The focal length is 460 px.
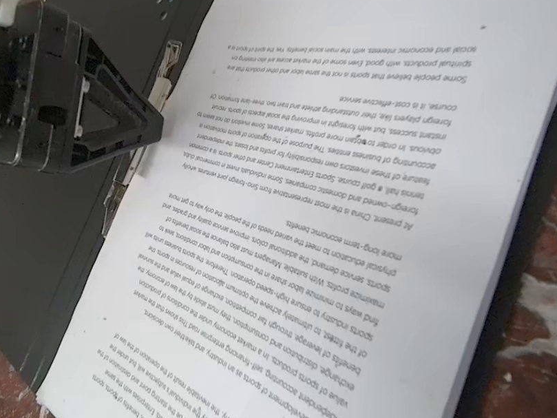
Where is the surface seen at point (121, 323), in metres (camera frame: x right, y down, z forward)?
(-0.094, 0.063, 0.263)

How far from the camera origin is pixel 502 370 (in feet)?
0.573

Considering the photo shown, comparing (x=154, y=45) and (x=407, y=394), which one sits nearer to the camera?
(x=407, y=394)

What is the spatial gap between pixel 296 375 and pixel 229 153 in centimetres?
11.9

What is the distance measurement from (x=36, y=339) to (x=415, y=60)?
28.3 centimetres

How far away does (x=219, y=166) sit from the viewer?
26.6 centimetres

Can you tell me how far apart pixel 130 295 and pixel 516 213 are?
0.196m

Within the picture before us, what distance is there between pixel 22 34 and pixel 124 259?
0.137m

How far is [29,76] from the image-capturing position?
0.584ft

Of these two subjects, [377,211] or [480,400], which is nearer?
[480,400]

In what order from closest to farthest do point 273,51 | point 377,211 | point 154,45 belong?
point 377,211 < point 273,51 < point 154,45

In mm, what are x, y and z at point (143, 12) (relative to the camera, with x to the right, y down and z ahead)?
(-113, -150, 365)

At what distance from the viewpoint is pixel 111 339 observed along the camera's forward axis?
0.863ft

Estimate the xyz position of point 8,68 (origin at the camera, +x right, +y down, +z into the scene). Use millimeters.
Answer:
(-119, -58, 187)

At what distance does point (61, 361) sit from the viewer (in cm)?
27.2

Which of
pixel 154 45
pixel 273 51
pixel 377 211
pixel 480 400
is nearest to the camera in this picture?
pixel 480 400

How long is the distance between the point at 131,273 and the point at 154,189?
5.1 cm

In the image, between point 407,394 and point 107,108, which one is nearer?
point 407,394

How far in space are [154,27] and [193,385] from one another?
0.254 metres

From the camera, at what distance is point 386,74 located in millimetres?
231

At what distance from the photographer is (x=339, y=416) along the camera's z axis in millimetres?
191

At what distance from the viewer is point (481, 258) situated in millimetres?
186

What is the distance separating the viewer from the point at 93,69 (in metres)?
0.219
